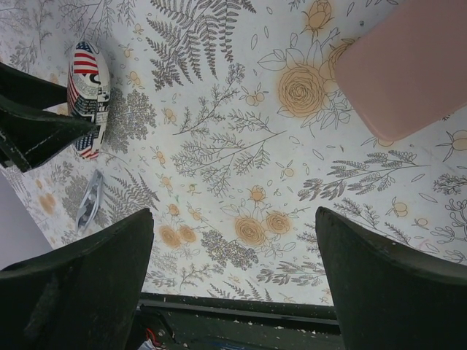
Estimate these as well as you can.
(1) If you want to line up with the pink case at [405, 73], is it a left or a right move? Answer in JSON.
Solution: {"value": "right"}
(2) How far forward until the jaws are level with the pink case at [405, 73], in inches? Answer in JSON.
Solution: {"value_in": 3.0}
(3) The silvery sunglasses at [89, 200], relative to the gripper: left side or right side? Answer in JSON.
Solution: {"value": "left"}
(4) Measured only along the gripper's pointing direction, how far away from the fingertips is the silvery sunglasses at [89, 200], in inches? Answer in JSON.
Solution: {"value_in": 7.0}
